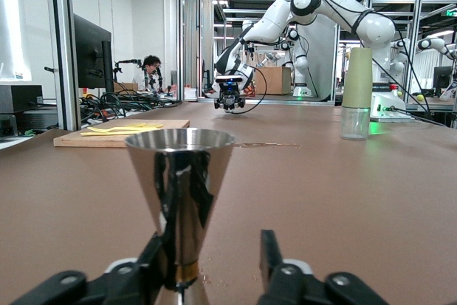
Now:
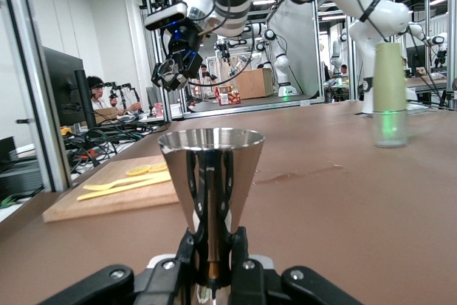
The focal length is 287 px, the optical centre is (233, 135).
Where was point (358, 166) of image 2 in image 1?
[311, 146]
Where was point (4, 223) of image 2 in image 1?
[22, 143]
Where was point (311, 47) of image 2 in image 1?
[330, 52]
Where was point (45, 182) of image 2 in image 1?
[60, 122]
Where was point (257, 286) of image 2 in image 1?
on the gripper
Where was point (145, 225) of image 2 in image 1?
[124, 156]
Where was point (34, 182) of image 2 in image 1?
[52, 122]
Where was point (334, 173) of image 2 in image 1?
[289, 148]
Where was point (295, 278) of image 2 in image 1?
on the gripper
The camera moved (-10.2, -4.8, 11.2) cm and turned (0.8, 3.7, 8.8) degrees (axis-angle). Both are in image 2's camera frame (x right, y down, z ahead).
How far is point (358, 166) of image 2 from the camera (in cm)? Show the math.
Match in image 1: (311, 146)
Lens distortion: small
Corrected for the turn = (311, 146) rotated by (-0.8, -3.7, -8.8) degrees = (293, 139)
Parallax in x = 293 - 358 = -65 px
Pixels from centre = 293 - 233 = 60 px
Depth = (focal length × move right - pixels from centre × move ahead) / parallax = (287 × (-10.2) - 60 × 11.2) / (-65) = (-2927.4 - 672) / (-65) = -3599.4 / (-65) = 55.4 cm
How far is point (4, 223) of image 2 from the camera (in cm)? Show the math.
Match in image 1: (22, 143)
Lens distortion: small
Corrected for the turn = (22, 143) rotated by (-0.8, -3.7, -8.8) degrees = (-4, 183)
Parallax in y = 183 - 223 = -40 px
Pixels from centre = 183 - 135 = 48 px
Depth = (focal length × move down - pixels from centre × move ahead) / parallax = (287 × (-4.8) - 48 × 11.2) / (-40) = (-1377.6 - 537.6) / (-40) = -1915.2 / (-40) = 47.9 cm
